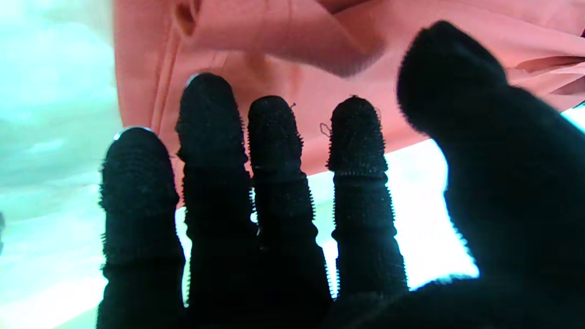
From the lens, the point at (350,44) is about 12.1 cm away.
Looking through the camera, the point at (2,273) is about 24.9 cm away.
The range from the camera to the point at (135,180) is 7.9 cm.
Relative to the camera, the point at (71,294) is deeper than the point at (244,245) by 31.0 cm.
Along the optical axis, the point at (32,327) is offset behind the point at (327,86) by 21.1 cm.
